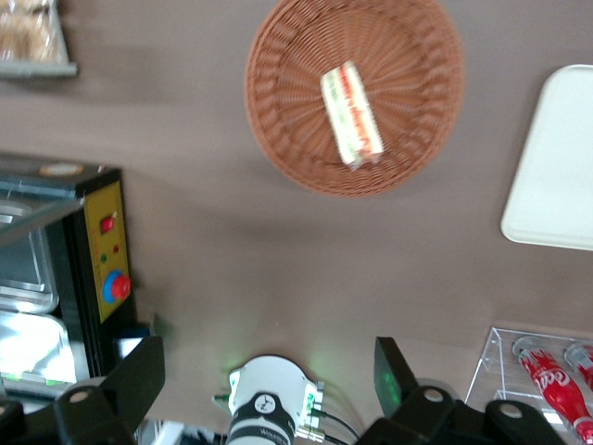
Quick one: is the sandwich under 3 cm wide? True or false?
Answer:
False.
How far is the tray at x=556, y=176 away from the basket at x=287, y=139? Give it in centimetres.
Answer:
It's about 41.3 cm.
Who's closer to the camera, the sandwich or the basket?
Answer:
The sandwich is closest.
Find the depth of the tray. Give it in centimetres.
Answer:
That's 54.1 cm.
